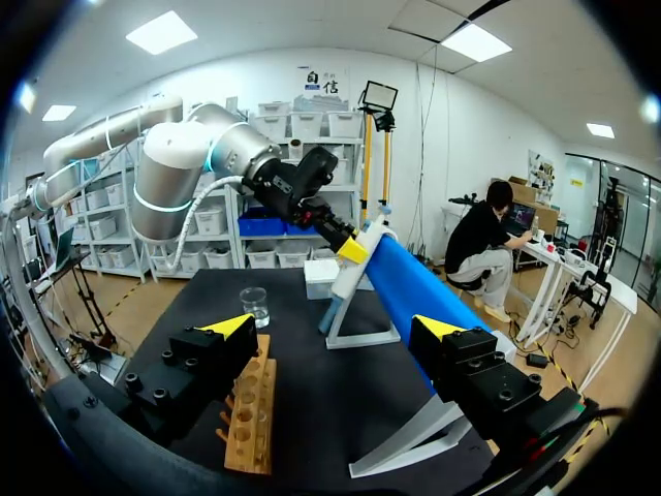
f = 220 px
Judge whether the surface at (223, 85) lies more than 1 m away from the camera. Yes
Looking at this photo, would you say the surface at (435, 234) is nearer to the camera than the surface at (367, 283)? No
Could you estimate how far the surface at (450, 222) is from the camera? No need to be exact. Tell me briefly. 2.4 m, roughly.
Is it the case that the surface at (414, 203) is closer to the camera than the surface at (203, 264)? No
How far apart, point to point, are the surface at (223, 85) and the surface at (450, 222)? No need to be exact. Answer in a sentence. I'd say 3.2 m.
Estimate depth: the surface at (418, 85). No need to be exact. Tell me briefly. 2.0 m or so.
